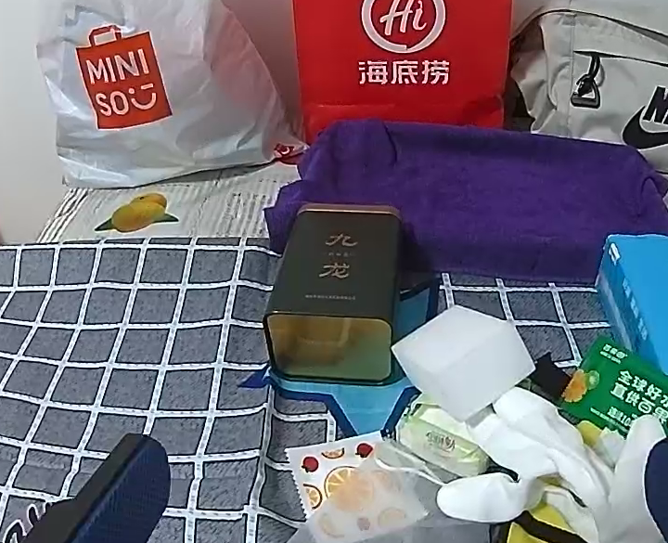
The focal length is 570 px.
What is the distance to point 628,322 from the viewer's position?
0.35 m

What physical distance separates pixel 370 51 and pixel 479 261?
0.27 m

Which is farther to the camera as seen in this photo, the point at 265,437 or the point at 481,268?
the point at 481,268

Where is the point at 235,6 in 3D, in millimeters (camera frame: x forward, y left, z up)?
(643, 129, 324)

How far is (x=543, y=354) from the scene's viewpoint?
1.247 ft

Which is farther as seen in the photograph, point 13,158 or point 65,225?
point 13,158

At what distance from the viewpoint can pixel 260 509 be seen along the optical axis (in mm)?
289

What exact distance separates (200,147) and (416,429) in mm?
377

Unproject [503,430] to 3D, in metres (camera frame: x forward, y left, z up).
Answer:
(0.263, -0.081, -0.078)

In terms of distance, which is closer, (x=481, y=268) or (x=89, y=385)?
(x=89, y=385)

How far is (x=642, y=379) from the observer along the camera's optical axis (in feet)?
0.97

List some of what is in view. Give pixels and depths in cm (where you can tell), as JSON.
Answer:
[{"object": "white foam block", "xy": [461, 361], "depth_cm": 27.7}, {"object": "dark tin", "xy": [336, 301], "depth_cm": 34.5}, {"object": "green packet", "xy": [651, 403]}, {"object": "checked cloth", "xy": [95, 338], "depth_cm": 41.6}, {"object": "purple towel", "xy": [475, 199], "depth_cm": 53.5}]

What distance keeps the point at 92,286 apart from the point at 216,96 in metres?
0.21

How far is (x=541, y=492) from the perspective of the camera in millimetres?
241

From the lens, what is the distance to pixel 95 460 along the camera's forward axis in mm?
326

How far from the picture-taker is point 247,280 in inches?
17.54

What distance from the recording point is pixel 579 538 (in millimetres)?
246

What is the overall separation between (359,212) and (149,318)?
18.1 centimetres
